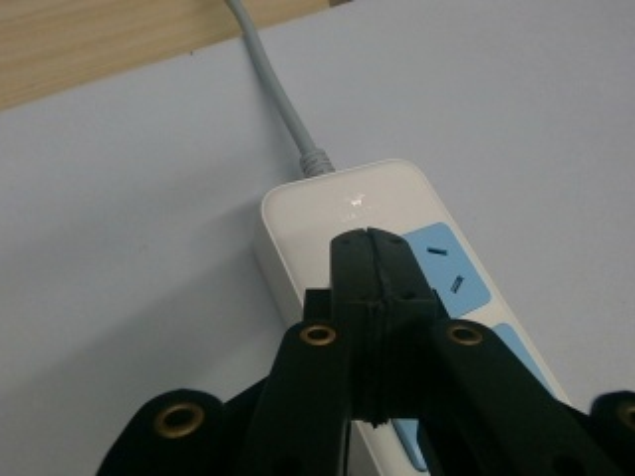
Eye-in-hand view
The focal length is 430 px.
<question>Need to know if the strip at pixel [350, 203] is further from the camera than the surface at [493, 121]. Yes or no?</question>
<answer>No</answer>
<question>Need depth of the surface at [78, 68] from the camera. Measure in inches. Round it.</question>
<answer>Roughly 9in</answer>
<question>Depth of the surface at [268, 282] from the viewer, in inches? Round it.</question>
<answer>Roughly 6in</answer>
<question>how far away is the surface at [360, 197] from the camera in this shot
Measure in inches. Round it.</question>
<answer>Roughly 6in</answer>
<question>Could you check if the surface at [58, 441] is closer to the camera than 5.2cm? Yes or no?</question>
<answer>No</answer>
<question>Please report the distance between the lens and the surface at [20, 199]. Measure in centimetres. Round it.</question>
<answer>Roughly 16cm</answer>
